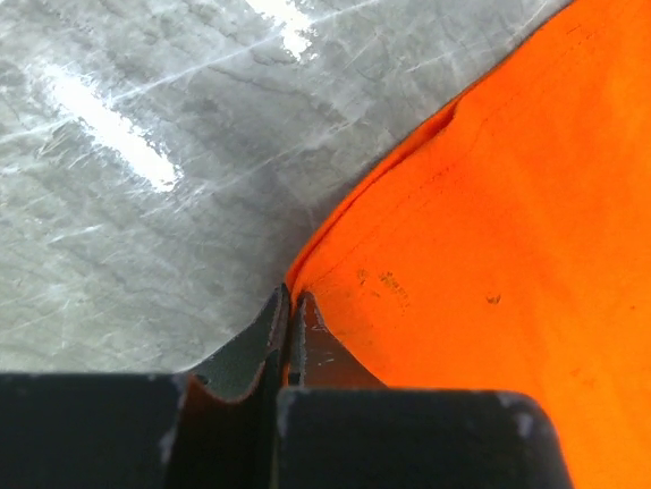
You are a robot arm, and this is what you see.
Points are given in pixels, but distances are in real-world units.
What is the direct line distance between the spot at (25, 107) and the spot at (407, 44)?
12.3 cm
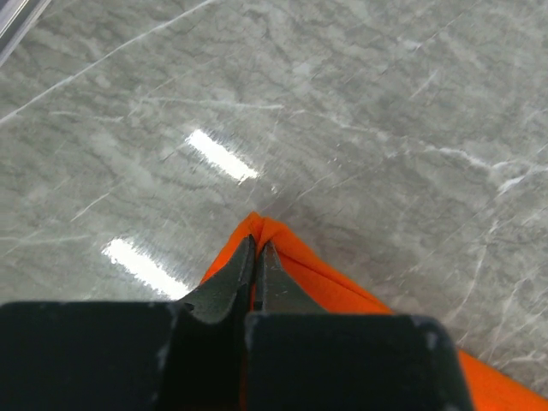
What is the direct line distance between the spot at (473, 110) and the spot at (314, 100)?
11.4 cm
